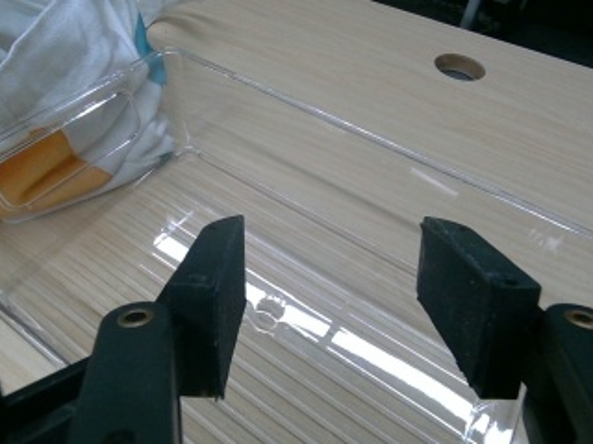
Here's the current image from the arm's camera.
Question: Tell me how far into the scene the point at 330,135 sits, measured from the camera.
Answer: 31.4 centimetres

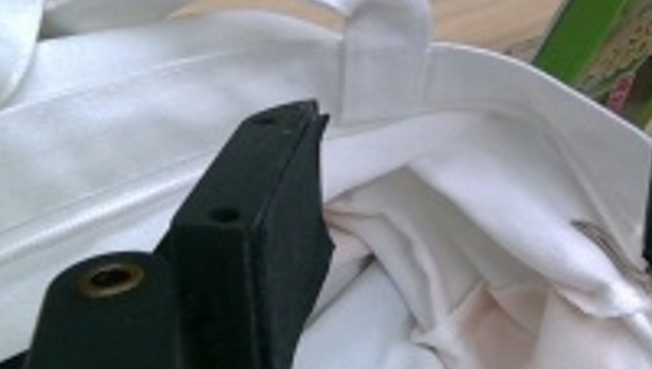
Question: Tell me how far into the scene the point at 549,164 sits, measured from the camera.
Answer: 21.7 centimetres

